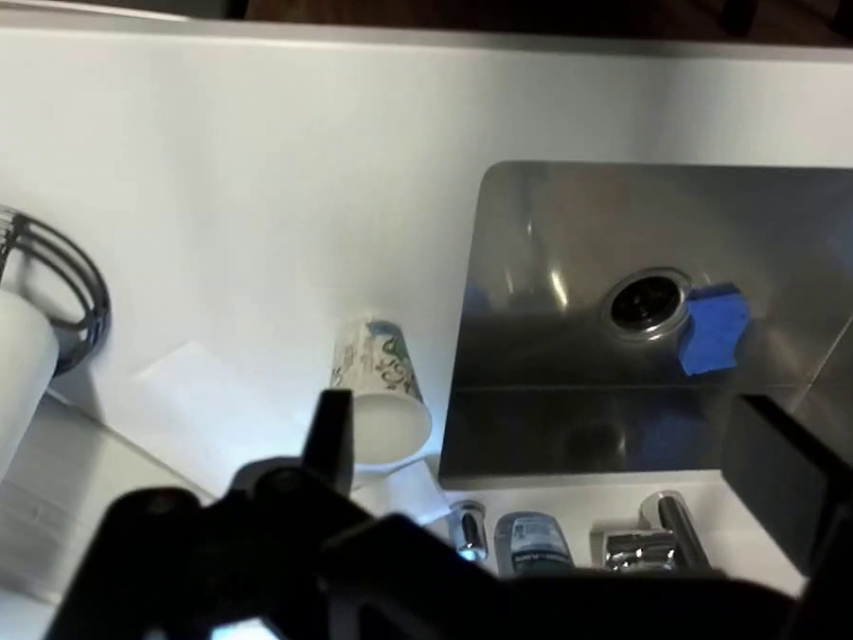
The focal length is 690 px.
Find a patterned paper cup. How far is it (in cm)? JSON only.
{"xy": [376, 364], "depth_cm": 55.3}
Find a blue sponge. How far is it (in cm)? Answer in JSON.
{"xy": [714, 330], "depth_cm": 89.2}
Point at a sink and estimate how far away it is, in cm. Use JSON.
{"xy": [543, 237], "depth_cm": 79.3}
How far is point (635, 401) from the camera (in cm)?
97.9
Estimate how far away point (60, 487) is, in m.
0.599
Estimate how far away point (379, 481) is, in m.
0.770
